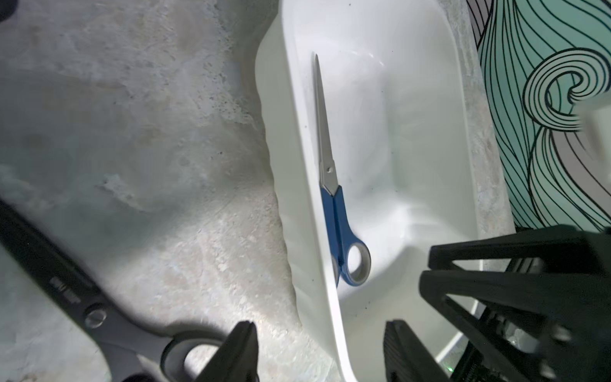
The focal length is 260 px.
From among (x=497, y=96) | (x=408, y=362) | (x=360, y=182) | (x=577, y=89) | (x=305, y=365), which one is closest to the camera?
(x=408, y=362)

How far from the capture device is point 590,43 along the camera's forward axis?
33.0 centimetres

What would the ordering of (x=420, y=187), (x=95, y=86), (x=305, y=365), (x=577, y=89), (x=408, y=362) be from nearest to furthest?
1. (x=408, y=362)
2. (x=95, y=86)
3. (x=305, y=365)
4. (x=420, y=187)
5. (x=577, y=89)

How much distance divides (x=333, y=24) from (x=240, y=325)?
20.2cm

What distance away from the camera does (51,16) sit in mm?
127

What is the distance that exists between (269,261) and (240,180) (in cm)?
5.6

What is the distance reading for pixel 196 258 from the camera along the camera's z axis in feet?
0.521

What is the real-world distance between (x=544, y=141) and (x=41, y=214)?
602 mm

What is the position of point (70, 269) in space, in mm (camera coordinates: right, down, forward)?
(-109, 34, 128)

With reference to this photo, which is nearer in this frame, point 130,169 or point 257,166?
point 130,169

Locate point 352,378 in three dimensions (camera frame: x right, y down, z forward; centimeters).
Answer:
(2.7, 9.9, 14.6)

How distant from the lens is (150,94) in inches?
5.82

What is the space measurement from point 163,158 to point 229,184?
1.52 inches

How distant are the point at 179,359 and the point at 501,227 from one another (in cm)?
46.1

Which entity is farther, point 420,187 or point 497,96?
point 497,96

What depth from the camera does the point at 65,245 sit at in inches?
5.09

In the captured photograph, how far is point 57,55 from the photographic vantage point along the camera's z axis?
128 mm

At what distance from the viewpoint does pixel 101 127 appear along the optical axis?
0.448 feet

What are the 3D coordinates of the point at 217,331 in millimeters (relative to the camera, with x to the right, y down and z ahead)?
(-54, 80, 165)

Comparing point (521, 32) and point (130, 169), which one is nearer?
point (130, 169)

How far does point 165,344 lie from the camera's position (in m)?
0.148

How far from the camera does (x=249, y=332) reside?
87 mm

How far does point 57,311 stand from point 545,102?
1.942 feet
